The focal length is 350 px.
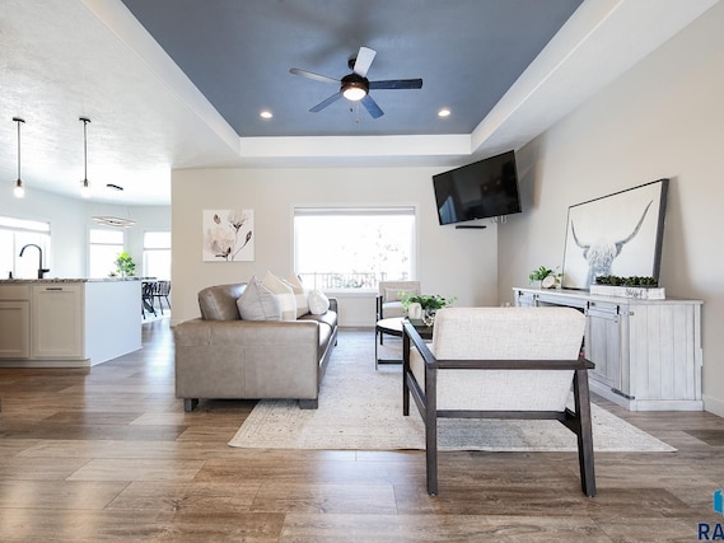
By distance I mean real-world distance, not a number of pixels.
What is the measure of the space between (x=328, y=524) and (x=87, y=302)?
359 cm

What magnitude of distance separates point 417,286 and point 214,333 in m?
3.20

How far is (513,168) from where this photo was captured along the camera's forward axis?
4598 mm

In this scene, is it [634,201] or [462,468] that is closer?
[462,468]

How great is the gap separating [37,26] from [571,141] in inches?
193

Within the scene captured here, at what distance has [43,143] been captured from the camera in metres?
4.62

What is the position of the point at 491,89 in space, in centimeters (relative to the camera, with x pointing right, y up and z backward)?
(143, 202, -391)

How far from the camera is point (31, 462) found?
1.71 m

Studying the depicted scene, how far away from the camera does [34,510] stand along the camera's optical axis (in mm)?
1366

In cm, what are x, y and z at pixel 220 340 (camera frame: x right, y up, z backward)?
(-99, -48, -237)

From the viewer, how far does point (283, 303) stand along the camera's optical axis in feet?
11.1

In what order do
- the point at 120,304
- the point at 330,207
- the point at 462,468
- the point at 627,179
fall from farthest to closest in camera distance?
the point at 330,207
the point at 120,304
the point at 627,179
the point at 462,468

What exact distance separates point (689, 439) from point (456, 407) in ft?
5.12

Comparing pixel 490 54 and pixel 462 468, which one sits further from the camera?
pixel 490 54

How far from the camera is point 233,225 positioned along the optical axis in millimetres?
5670

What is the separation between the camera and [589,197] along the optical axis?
3.69m

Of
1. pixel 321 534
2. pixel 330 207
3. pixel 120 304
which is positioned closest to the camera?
pixel 321 534

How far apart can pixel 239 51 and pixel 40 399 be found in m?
3.34

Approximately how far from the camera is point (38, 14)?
221 centimetres

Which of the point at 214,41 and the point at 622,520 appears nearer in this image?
the point at 622,520

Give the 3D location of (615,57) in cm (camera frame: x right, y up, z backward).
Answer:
(206, 174, -292)

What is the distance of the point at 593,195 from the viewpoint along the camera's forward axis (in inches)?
143

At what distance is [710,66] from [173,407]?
4427 mm
